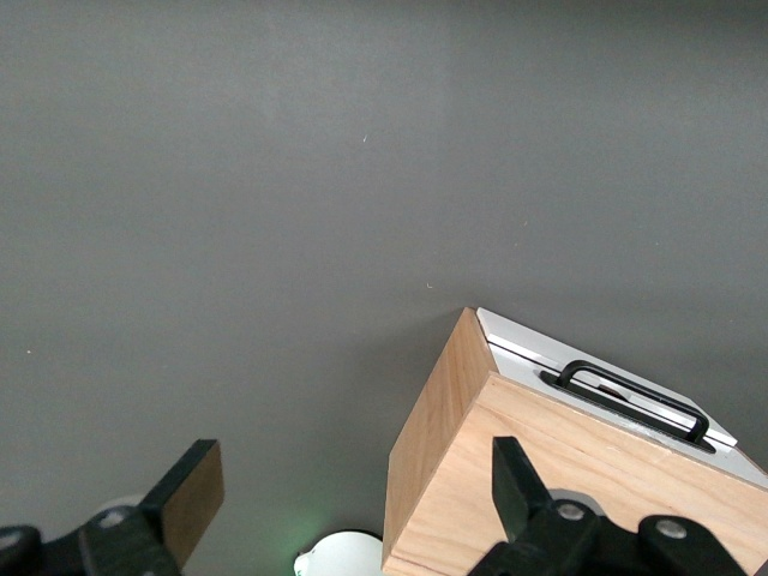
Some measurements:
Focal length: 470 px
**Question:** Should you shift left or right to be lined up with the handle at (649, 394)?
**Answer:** Right!

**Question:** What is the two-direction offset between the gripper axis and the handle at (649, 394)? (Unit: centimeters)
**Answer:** Shift 29.2 centimeters to the right and 7.5 centimeters down.

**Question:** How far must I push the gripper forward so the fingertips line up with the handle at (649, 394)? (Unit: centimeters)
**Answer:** About 32.7 centimeters along the axis.

